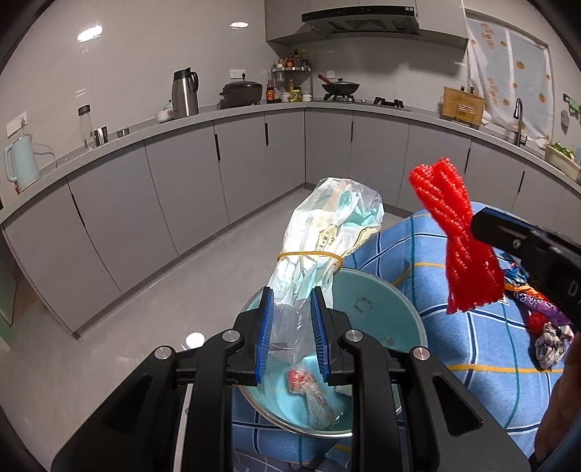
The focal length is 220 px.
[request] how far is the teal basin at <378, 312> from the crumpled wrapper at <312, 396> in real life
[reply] 183 millimeters
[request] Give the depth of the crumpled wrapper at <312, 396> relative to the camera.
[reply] 310 millimeters
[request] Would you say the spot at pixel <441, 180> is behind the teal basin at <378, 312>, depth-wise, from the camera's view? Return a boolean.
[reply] false
